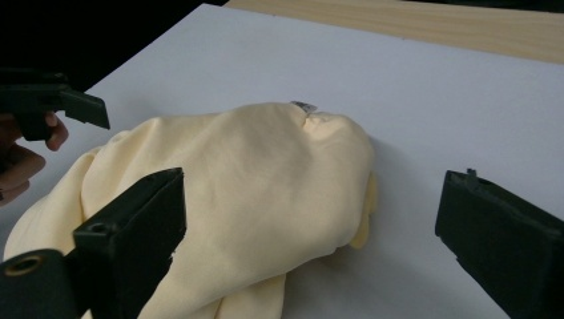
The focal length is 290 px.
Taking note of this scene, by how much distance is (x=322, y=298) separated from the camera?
167 millimetres

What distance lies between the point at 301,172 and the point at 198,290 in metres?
0.069

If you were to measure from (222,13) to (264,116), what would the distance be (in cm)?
38.9

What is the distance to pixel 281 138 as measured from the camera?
16.2 centimetres

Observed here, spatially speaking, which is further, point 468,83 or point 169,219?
point 468,83

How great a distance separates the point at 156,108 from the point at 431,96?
12.24 inches

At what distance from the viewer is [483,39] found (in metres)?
0.276

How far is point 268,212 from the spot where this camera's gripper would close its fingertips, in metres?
0.024

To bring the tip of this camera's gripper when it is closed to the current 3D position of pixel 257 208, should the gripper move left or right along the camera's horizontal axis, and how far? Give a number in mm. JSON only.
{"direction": "left", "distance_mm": 19}

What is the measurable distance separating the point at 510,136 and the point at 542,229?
0.543ft

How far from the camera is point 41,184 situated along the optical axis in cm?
34.8

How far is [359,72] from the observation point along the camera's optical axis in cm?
27.7

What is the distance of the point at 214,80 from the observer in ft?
1.178

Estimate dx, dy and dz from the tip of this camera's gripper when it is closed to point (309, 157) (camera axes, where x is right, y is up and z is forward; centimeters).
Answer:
(0.6, 0.8, 4.3)

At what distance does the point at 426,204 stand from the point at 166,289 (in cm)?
15.3

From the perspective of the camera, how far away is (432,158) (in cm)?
19.7

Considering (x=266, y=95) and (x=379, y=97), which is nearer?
(x=379, y=97)

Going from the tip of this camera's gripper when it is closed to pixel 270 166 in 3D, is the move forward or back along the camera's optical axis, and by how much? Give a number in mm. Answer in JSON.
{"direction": "forward", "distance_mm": 28}

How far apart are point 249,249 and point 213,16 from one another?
0.476 m

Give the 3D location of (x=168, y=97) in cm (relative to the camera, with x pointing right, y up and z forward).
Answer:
(-14.7, 8.0, 37.3)

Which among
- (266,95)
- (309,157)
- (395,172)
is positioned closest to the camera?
(309,157)

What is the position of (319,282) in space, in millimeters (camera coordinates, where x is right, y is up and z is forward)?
(23, -74, 173)

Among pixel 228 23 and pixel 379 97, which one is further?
pixel 228 23

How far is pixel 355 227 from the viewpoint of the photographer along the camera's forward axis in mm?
130

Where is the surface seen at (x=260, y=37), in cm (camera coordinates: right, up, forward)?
(-2.9, 16.3, 38.7)

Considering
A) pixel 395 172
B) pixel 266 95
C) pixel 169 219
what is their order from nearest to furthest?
1. pixel 169 219
2. pixel 395 172
3. pixel 266 95

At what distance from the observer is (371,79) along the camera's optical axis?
0.265 m
